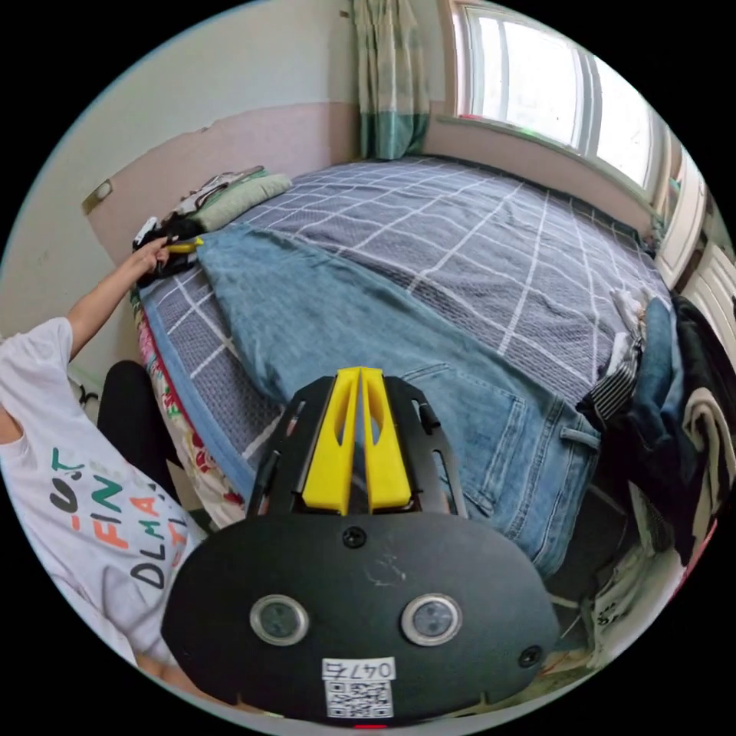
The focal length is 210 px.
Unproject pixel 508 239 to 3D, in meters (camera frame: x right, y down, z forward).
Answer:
(0.366, -0.351, 0.435)

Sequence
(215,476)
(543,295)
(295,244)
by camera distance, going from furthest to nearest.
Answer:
(295,244)
(543,295)
(215,476)

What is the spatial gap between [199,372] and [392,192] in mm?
791

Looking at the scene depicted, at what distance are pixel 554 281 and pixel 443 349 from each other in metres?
0.39

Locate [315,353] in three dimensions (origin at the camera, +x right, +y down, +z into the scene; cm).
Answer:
(-6.8, -2.4, 25.9)

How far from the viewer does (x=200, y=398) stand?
246mm

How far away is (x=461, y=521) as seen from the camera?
0.05m

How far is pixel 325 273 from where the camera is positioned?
34.5 centimetres

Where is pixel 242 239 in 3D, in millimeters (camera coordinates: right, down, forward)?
(-360, -373, 474)

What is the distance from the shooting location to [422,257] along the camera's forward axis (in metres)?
0.38

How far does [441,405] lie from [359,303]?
0.19m

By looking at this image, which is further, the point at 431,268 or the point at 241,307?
the point at 431,268

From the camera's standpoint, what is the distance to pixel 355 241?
0.42m

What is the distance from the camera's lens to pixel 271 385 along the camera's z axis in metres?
0.24

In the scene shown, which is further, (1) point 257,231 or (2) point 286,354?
(1) point 257,231

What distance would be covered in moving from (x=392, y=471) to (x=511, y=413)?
6.55 inches

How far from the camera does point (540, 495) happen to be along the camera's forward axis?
131 millimetres

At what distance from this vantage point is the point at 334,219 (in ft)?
1.58

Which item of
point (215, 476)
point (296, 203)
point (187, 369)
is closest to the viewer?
point (215, 476)

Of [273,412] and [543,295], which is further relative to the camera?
[543,295]

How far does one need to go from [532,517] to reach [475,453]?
80 mm

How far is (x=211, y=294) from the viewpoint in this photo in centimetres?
35.9

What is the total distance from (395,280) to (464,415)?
25.0 cm
